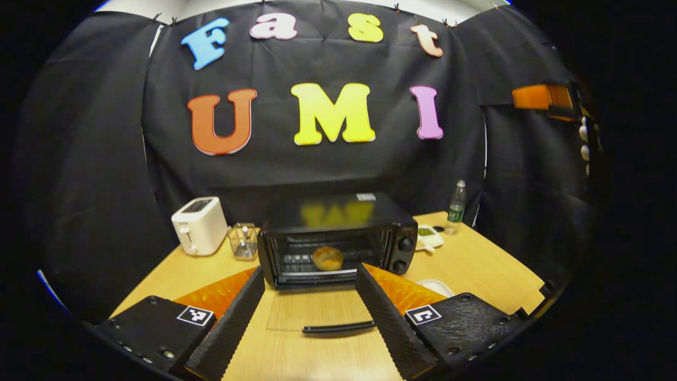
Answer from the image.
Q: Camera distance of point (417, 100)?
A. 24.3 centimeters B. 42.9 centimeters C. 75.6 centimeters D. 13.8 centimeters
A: C
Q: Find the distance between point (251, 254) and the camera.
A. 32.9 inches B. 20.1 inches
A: B
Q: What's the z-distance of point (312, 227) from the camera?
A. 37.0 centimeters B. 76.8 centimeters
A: A
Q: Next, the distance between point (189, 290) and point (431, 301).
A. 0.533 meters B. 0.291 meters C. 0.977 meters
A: A
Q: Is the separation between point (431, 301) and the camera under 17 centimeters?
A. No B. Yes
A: B
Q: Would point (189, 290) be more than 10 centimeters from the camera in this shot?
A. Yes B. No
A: A
